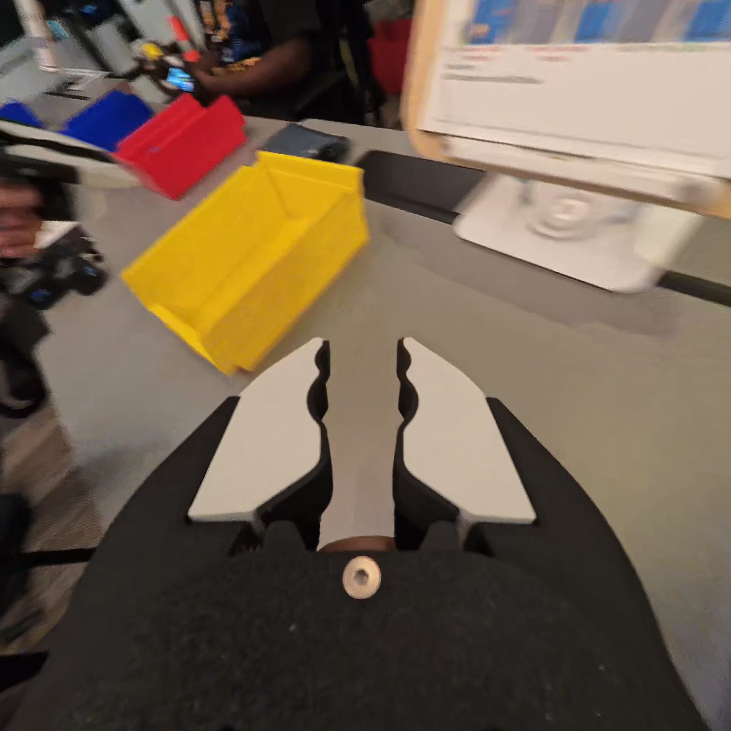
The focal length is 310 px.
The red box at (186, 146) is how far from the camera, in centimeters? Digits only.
73.6

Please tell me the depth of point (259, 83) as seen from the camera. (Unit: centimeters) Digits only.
95.1

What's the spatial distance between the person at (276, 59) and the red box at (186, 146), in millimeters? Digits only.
470

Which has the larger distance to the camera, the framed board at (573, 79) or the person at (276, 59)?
person

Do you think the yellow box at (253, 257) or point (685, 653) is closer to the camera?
point (685, 653)

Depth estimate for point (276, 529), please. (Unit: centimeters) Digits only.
5.9

